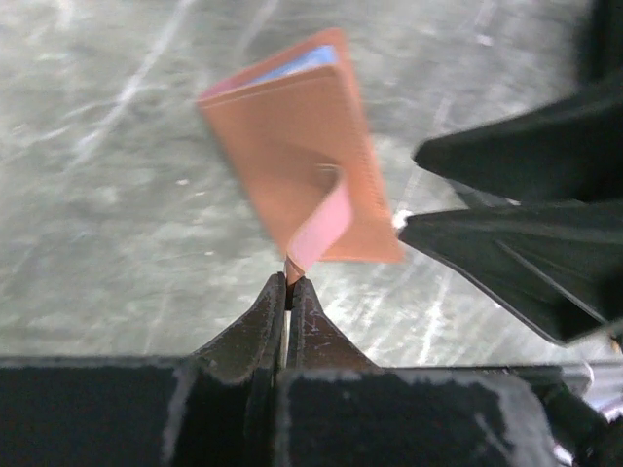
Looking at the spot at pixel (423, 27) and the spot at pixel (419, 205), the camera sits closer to the spot at pixel (423, 27).
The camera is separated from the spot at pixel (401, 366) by 369 mm.
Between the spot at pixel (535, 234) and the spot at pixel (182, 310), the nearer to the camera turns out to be the spot at pixel (535, 234).
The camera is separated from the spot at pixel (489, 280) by 171 mm.
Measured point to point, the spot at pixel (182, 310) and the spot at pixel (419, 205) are 174 mm apart.
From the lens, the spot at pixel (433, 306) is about 356 mm away.
